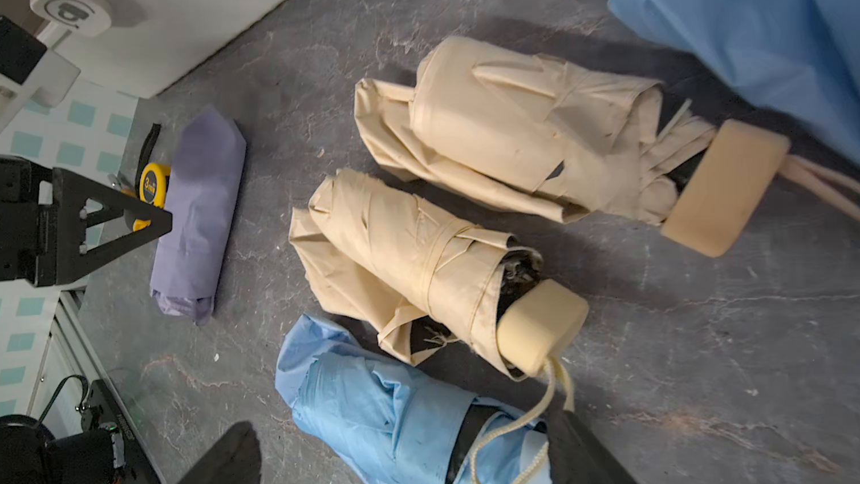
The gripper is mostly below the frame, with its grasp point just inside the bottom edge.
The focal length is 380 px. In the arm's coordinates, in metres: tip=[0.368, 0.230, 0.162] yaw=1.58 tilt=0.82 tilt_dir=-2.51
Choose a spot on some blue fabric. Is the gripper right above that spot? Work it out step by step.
Blue fabric: at (387, 414)
Where the gripper would land: (537, 369)
Gap right in the picture ~ -0.072 m
Gap up in the picture ~ -0.023 m
Picture right, in the arm's axes = (cos(yaw), sin(yaw)) = (cos(1.58), sin(1.58)) = (-0.009, 1.000)
Picture up, in the arm's axes = (-sin(yaw), cos(yaw)) = (-1.000, -0.009)
Move = gap right * picture right + gap up * picture up = -0.072 * (-0.009, 1.000) + (-0.023) * (-1.000, -0.009) = (0.024, -0.072) m
Goal = tip + move = (0.368, 0.230) + (0.024, -0.072) = (0.392, 0.158) m
Distance to move = sqrt(0.024**2 + (-0.072)**2) = 0.076 m
Lined up (within 0.02 m)? 0.076 >= 0.02, so no
